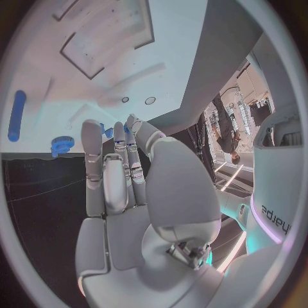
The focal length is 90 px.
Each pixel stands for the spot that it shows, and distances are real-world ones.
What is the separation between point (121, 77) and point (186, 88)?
0.447 ft

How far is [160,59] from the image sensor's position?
82mm

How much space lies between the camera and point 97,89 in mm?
89

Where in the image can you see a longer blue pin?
(17, 115)

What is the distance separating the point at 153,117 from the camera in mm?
247

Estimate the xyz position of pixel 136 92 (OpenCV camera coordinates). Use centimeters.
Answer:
(-2.4, -7.8, 12.4)

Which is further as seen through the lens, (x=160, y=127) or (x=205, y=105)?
(x=160, y=127)

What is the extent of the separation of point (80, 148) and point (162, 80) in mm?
296

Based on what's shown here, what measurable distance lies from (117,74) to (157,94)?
84 millimetres

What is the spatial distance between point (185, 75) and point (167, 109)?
0.357 feet

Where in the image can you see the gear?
[62,143]

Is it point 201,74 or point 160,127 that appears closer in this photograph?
point 201,74

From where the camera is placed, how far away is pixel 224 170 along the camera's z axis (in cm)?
356.0

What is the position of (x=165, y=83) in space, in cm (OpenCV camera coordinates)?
(2.5, -9.6, 12.6)

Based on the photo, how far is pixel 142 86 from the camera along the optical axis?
116 mm

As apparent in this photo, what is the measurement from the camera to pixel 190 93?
177mm

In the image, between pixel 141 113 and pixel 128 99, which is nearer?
pixel 128 99

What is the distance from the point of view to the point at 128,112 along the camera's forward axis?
0.555 ft

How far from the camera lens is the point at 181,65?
0.096 m
